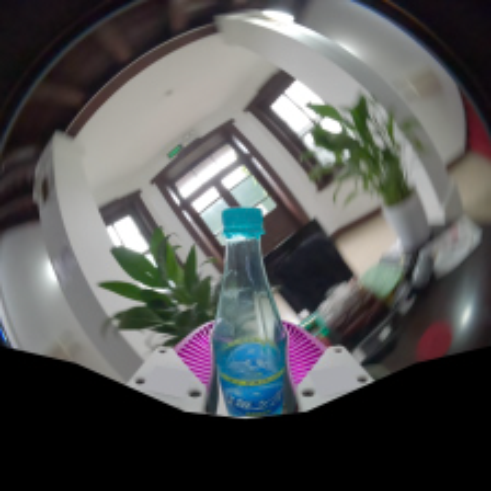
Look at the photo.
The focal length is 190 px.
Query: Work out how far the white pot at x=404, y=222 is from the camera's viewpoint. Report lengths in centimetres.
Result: Roughly 42 centimetres.
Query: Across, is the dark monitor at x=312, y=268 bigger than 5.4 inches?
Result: yes
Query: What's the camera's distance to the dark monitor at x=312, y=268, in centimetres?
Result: Approximately 89 centimetres.
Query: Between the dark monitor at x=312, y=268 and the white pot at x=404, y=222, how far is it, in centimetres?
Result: My estimate is 53 centimetres.
